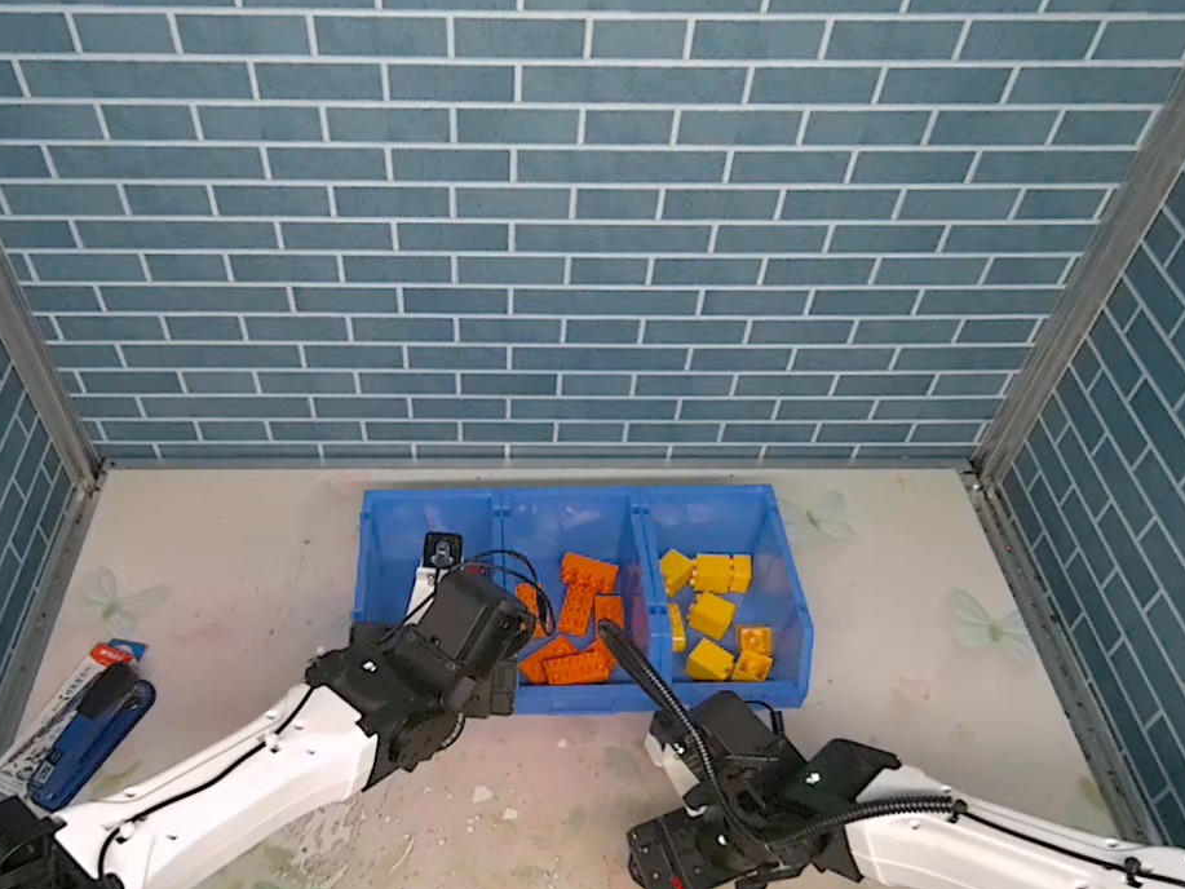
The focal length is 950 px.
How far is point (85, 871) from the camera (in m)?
0.444
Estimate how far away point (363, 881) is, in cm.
89.9
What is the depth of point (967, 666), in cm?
108.1
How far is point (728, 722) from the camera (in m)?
0.692
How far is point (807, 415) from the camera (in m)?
1.231
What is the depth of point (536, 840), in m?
0.925
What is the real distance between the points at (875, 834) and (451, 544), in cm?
36.7
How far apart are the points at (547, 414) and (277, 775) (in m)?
0.781
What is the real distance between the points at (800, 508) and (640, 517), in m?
0.278
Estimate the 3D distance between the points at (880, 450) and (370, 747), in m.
0.955
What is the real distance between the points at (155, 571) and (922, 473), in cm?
98.1
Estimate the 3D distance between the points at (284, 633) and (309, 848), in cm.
26.1
